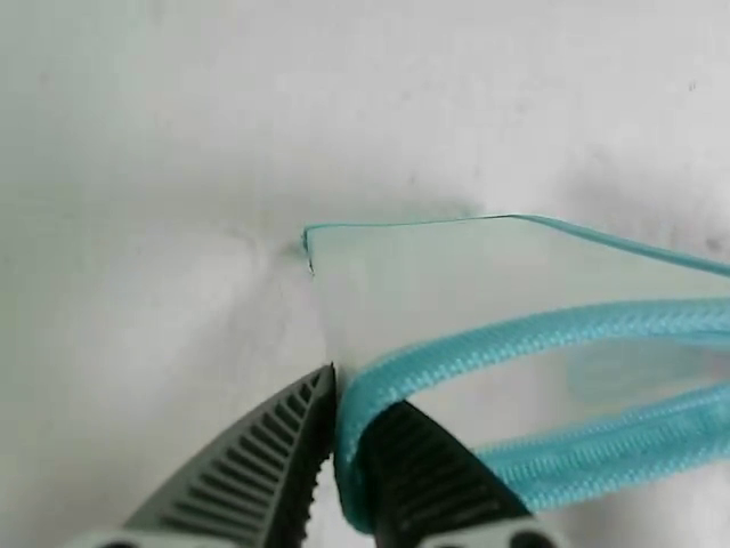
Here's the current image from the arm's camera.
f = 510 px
> how far apart pixel 245,156 and pixel 188,112
I need it in centimetres.
5
> distance from camera to pixel 245,156 in centimetres?
32
> What is the true 3D distance from pixel 2,434 to pixel 45,394 in centimetres?
3
> What's the camera's distance to pixel 2,434 in centimetres?
30
> need distance pixel 623,51 to pixel 62,300
I need it in centimetres.
38
> How far does pixel 45,394 lie from the point of view of this shot in centimetres?
30
> From this vantage point, how far off is pixel 188,112 in centimetres?
33
